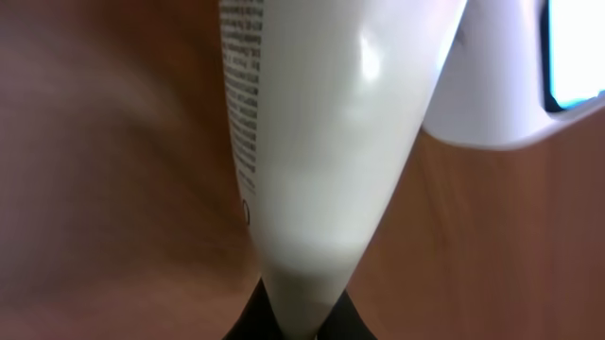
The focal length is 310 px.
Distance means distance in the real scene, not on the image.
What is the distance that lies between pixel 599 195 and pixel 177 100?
1.339ft

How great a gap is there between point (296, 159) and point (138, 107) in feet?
0.31

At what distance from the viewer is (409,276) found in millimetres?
246

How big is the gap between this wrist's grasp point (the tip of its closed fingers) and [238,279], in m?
0.09

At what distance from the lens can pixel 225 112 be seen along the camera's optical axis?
0.14 metres

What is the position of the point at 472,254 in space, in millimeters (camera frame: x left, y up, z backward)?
(-159, -80, -281)

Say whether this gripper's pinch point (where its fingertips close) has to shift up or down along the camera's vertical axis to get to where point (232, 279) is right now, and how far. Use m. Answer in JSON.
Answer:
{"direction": "down", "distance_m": 0.027}

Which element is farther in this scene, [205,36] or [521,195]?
[521,195]

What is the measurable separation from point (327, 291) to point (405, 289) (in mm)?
207

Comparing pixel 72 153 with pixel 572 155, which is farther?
pixel 572 155

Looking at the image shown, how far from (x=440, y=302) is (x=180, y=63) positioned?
29.0cm

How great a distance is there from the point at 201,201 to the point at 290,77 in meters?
0.11

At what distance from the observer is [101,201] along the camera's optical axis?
0.423ft

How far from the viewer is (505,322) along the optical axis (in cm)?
36.1

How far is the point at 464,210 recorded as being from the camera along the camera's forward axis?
255 mm

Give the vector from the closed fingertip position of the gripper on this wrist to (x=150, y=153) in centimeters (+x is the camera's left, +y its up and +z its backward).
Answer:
(6.4, 4.1, -3.8)

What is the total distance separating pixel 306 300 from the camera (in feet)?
0.22

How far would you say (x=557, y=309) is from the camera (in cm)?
42.8

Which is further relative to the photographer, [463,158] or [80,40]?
[463,158]

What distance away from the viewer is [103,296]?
14.0 centimetres

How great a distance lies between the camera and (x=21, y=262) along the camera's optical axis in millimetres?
122

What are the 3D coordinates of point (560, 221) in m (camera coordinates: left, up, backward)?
(-0.298, -0.061, -0.348)

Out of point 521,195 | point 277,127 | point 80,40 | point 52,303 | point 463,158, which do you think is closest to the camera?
point 277,127

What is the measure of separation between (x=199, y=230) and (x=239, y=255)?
0.03 meters

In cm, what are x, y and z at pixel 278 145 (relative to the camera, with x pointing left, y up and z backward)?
(0.4, 0.4, -6.1)

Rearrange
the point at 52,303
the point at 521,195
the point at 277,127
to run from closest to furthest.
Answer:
the point at 277,127 → the point at 52,303 → the point at 521,195

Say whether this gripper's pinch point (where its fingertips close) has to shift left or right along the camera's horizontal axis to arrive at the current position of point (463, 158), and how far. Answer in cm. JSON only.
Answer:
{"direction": "right", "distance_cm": 12.6}
